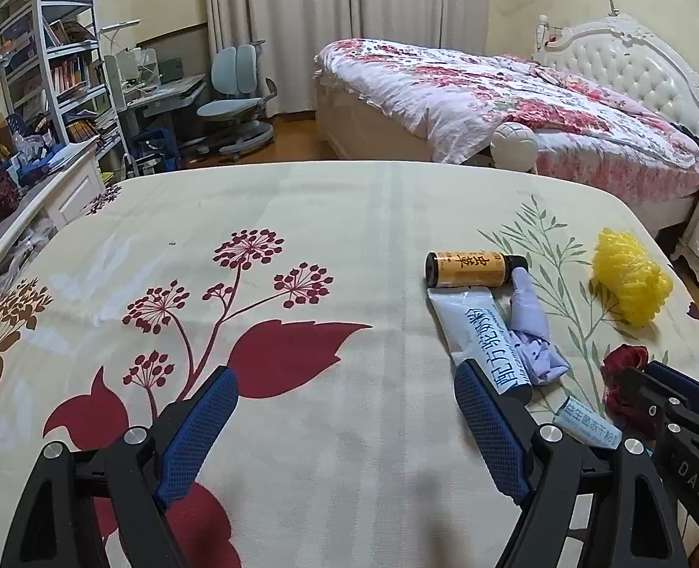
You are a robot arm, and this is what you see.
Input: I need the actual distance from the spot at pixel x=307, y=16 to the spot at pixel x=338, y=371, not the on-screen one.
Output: 2815 mm
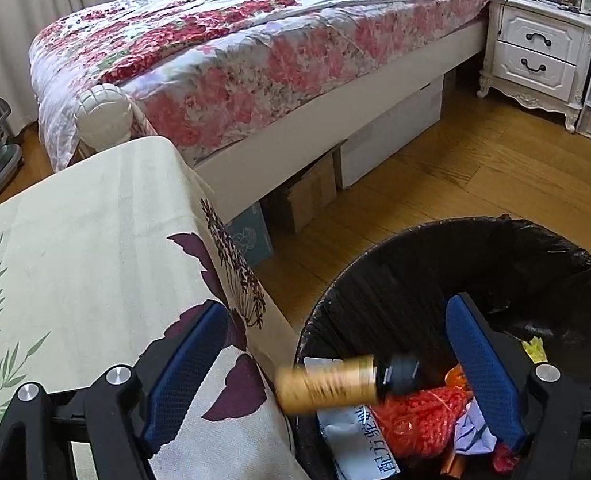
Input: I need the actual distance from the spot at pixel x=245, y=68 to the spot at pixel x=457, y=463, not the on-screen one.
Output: 663 mm
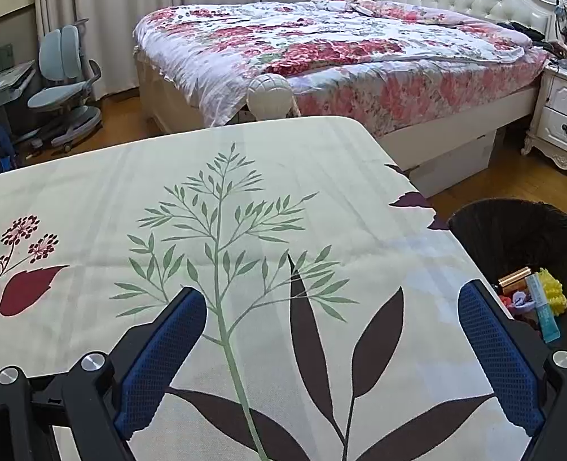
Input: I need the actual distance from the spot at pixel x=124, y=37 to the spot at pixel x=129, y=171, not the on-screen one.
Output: 2628 mm
